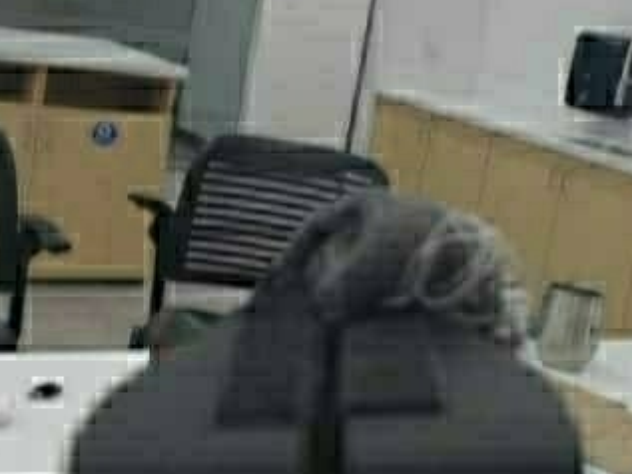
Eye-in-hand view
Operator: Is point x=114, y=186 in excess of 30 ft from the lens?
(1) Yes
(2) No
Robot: 2
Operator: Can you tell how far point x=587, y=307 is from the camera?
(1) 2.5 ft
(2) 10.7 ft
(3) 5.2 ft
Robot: 3
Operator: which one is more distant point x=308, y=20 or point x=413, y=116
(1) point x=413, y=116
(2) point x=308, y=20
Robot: 2
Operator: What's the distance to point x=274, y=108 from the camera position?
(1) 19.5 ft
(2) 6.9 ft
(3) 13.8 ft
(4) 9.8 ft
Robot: 1
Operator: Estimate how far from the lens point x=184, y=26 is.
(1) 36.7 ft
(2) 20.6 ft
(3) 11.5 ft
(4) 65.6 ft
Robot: 2
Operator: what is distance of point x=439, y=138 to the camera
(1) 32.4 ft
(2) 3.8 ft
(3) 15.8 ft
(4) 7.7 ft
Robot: 3
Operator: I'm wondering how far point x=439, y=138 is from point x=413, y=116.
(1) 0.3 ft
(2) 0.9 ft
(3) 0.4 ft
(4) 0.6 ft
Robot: 4
